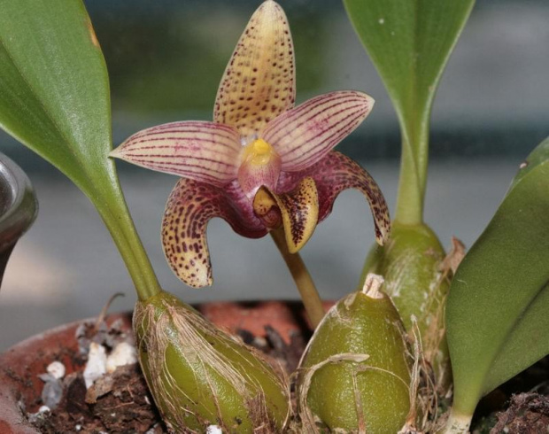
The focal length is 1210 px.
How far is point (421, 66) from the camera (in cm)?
23.3
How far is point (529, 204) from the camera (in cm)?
18.6
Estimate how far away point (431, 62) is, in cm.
23.1
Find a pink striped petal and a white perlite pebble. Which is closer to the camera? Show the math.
Pink striped petal: at (186, 151), depth ~ 21.3 cm
White perlite pebble: at (95, 364), depth ~ 24.9 cm
Depths: 21.3 < 24.9
Closer to the camera: pink striped petal
